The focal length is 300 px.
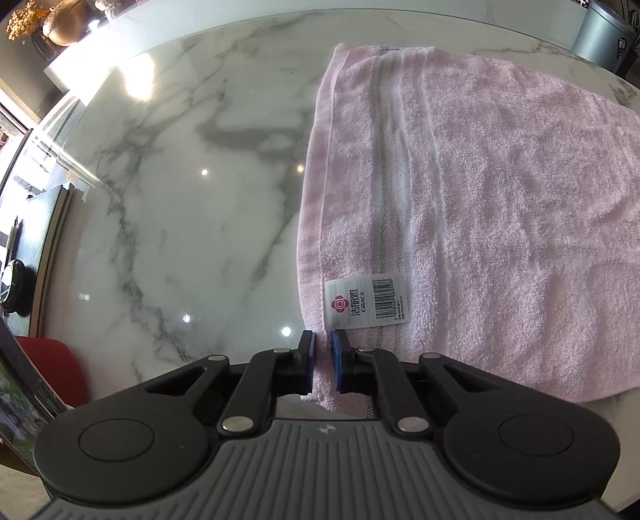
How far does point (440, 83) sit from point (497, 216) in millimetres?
130

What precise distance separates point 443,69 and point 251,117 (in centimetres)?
17.2

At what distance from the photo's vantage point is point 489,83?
0.20 metres

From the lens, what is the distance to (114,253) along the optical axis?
0.19m

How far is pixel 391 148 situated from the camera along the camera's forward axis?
18.4 cm

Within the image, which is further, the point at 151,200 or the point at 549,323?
the point at 151,200

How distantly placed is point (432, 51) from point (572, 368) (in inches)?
10.86

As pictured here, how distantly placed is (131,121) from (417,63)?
0.29m

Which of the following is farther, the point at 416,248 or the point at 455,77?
the point at 455,77

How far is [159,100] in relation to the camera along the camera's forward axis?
24.4 centimetres

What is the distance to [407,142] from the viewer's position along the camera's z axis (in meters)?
0.18

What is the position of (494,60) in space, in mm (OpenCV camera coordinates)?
(168, -208, 210)

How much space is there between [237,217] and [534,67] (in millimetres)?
336

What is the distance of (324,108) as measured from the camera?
20.2 cm

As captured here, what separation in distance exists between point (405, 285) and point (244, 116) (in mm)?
179

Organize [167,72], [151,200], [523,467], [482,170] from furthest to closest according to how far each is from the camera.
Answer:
1. [167,72]
2. [151,200]
3. [482,170]
4. [523,467]

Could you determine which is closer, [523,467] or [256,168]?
[523,467]

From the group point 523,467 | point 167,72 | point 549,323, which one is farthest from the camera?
point 167,72

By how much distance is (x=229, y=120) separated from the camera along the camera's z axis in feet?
0.70

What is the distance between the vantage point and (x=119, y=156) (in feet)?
0.74

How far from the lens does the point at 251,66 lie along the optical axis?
0.776 feet

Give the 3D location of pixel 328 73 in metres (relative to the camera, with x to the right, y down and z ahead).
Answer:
(0.002, -0.167, 0.217)

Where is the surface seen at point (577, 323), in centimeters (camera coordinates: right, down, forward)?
(15.2, 3.3, 13.1)
